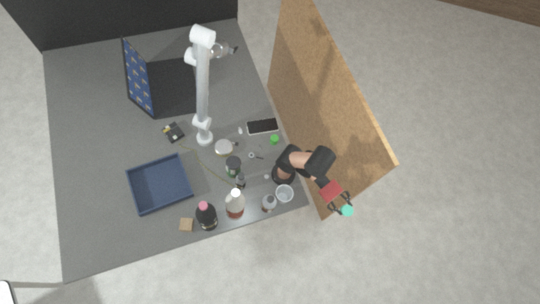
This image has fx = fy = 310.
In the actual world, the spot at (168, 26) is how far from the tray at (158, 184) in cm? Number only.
90
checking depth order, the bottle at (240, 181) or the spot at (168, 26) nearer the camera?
bottle at (240, 181)
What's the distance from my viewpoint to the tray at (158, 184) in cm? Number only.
137
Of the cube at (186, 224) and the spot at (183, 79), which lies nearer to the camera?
cube at (186, 224)
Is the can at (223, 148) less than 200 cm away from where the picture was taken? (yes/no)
yes
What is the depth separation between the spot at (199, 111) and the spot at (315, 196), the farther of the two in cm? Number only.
94
